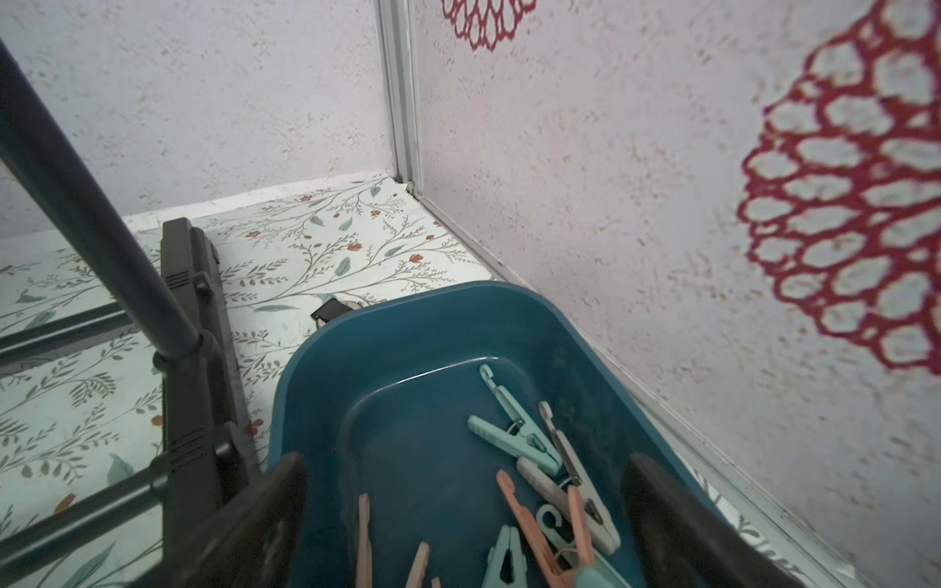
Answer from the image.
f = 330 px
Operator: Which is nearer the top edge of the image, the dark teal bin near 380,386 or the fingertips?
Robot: The dark teal bin near 380,386.
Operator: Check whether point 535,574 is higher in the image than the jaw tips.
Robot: No.
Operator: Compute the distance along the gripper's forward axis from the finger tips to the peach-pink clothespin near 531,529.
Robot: 1.5 inches.
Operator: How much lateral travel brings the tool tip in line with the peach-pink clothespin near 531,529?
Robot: Right 1.3 inches.
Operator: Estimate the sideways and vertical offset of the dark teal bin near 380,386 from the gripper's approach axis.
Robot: Left 2.4 inches; down 2.9 inches.
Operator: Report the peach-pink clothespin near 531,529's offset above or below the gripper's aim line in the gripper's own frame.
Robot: Down 3.6 inches.
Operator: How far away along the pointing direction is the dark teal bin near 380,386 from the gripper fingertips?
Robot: 4.5 inches.
